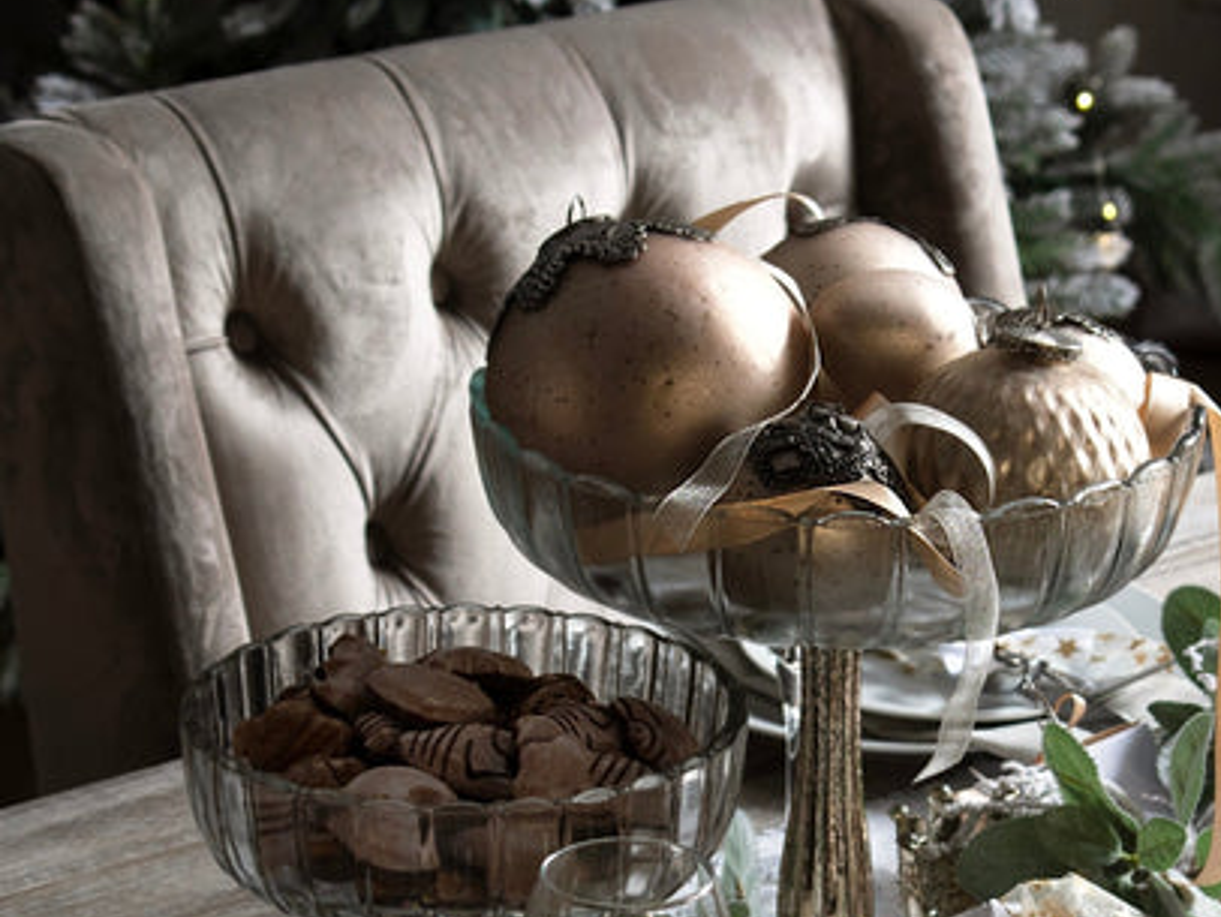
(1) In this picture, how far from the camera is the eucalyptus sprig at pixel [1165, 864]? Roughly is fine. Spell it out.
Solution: One thousand one hundred thirty-seven millimetres.
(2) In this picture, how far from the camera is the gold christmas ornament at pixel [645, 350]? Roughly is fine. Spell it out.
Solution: One thousand forty-five millimetres.
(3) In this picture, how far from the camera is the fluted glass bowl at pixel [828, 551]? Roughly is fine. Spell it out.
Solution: One thousand eleven millimetres.
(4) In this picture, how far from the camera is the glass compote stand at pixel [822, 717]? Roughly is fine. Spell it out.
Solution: One thousand one hundred nineteen millimetres.
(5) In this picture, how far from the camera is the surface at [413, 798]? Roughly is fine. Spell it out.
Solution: Nine hundred seventy-eight millimetres.
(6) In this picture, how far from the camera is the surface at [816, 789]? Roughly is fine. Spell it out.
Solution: One thousand one hundred twenty-two millimetres.
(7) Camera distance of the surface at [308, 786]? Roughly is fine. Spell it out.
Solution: Nine hundred eighty-nine millimetres.
